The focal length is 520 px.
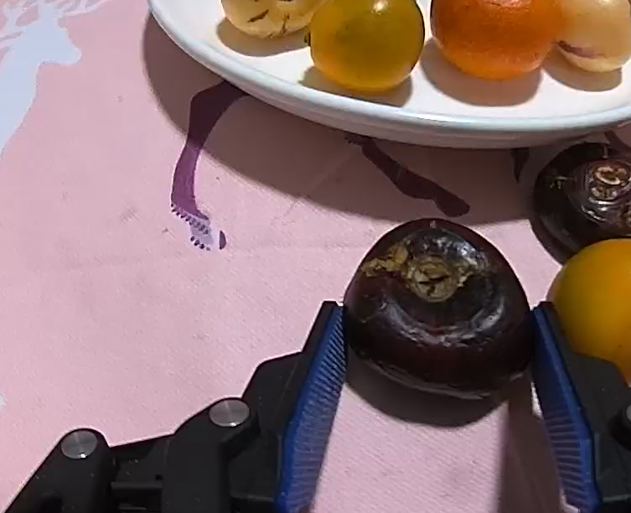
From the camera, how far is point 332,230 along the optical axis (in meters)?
0.155

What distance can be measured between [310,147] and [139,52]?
0.322ft

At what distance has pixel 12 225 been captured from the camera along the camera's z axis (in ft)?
0.522

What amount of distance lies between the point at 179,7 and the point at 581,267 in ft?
0.543

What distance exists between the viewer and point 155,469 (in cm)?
8.1

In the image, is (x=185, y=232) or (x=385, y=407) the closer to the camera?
(x=385, y=407)

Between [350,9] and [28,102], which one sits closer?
[350,9]

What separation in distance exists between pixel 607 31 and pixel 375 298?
13.3 cm

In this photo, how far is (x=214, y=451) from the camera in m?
0.078

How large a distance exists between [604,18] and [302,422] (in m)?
0.169

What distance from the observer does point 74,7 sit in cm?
22.7

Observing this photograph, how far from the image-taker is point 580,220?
13.0 centimetres

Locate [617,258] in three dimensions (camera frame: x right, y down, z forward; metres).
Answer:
(0.069, 0.002, 0.105)

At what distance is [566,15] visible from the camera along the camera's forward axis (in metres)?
0.157

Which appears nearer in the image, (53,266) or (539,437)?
(539,437)

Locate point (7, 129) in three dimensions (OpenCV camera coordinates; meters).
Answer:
(-0.132, -0.046, 0.183)

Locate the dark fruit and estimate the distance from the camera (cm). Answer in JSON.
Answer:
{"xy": [438, 308], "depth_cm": 11.3}

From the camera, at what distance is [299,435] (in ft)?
0.281
